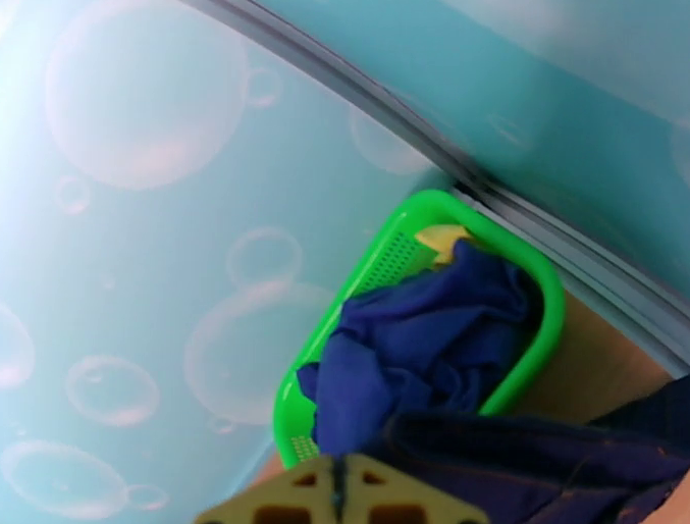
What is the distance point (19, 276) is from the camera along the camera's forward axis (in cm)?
44.2

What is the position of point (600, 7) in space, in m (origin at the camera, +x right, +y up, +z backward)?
(0.093, 0.091, -0.111)

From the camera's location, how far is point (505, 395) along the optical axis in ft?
1.031

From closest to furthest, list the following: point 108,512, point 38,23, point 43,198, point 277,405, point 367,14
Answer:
point 367,14 < point 38,23 < point 43,198 < point 277,405 < point 108,512

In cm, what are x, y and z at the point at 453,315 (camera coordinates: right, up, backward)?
(10.0, -5.0, -39.0)

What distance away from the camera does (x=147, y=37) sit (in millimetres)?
388

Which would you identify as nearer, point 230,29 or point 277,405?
point 230,29

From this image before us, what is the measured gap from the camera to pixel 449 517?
2.47 inches

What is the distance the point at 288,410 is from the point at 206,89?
41.9cm

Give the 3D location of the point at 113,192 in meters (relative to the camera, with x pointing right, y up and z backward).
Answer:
(-0.275, 0.083, -0.452)

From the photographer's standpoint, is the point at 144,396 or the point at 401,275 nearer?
the point at 401,275

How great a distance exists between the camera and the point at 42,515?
0.628m

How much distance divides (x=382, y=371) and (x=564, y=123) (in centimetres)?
26.1

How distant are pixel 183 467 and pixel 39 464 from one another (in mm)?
302

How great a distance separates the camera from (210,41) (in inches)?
16.44

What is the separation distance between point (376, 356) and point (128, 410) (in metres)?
0.442

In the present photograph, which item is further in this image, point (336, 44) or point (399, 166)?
point (399, 166)

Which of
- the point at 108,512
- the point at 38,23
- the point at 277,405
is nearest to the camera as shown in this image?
the point at 38,23

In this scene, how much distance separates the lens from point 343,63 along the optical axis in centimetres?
45.2

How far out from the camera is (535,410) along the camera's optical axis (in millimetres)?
377

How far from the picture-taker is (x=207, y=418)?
2.152 feet

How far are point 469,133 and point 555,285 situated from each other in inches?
7.95

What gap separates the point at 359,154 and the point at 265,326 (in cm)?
27.7
